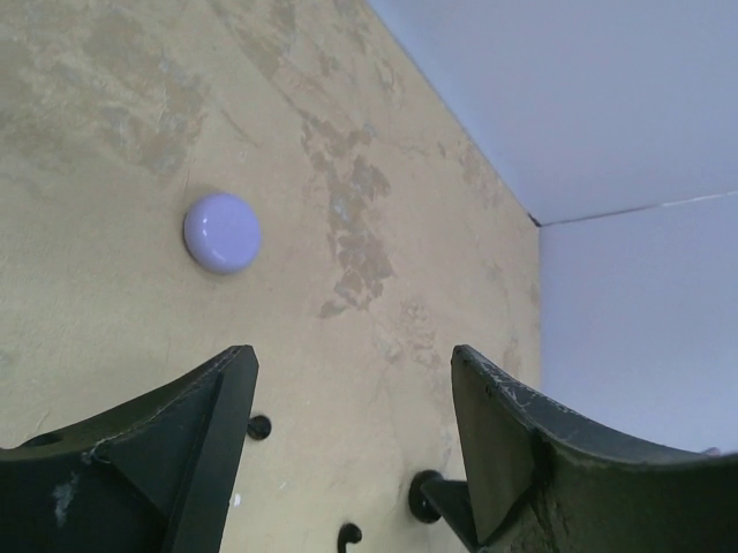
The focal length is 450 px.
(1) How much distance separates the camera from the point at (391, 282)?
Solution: About 44.5 centimeters
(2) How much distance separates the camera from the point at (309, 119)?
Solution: About 37.2 centimeters
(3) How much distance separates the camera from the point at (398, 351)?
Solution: About 44.2 centimeters
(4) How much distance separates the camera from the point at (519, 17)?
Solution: About 49.5 centimeters
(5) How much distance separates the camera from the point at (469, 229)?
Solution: About 61.9 centimeters
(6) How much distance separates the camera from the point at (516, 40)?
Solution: About 52.5 centimeters
